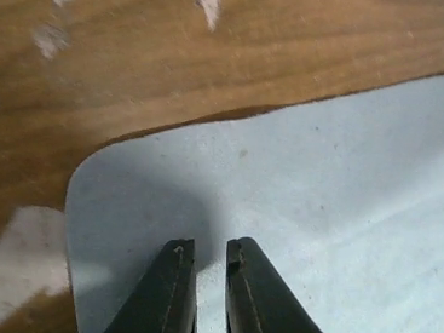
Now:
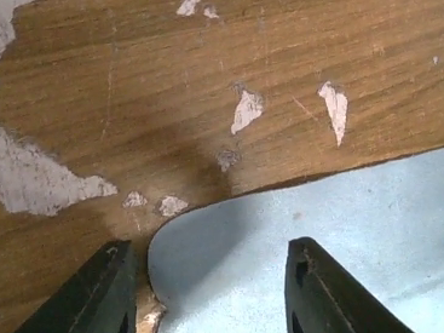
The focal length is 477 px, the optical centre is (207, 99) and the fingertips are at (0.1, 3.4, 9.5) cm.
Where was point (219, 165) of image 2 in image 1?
[38, 47]
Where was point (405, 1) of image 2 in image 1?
out of view
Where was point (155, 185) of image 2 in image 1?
out of view
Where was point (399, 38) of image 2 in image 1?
out of view
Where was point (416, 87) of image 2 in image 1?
out of view
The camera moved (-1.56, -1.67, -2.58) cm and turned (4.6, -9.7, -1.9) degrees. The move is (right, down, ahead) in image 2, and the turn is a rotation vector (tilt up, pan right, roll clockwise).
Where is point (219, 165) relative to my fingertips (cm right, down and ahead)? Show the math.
In image 1: (38, 47)
Lens distortion: small
Corrected for the turn = (38, 47) rotated by (-4.6, 9.7, 1.9) degrees = (126, 83)
Parallax in x = 126 − 219 = -93 px
Pixels from centre = 126 − 207 = -81 px
Depth = (focal length × move right − pixels from centre × move ahead) / parallax = (477 × (-1.56) − (-81) × (-2.58)) / (-93) = (-744.12 − 208.98) / (-93) = -953.1 / (-93) = 10.2 cm
Right of the camera = (x − centre x) × depth / focal length = (219 − 207) × 10.2 / 477 = 0.3 cm
Down from the camera = (y − centre y) × depth / focal length = (165 − 99) × 10.2 / 477 = 1.4 cm
Offset = (right, down, depth) − fingertips = (0.3, 1.4, 10.2) − (0.1, 3.4, 9.5) = (0.2, -2.0, 0.7) cm
Between the fingers? maybe
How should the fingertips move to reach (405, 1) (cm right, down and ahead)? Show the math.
In image 1: out of view, so can't triangulate
Depth by eye ≈ 11.6 cm
Right of the camera = (x − centre x) × depth / focal length = (405 − 207) × 11.6 / 477 = 4.8 cm
Down from the camera = (y − centre y) × depth / focal length = (1 − 99) × 11.6 / 477 = -2.4 cm
Offset = (right, down, depth) − fingertips = (4.8, -2.4, 11.6) − (0.1, 3.4, 9.5) = (4.7, -5.8, 2.1) cm
Between the fingers? no
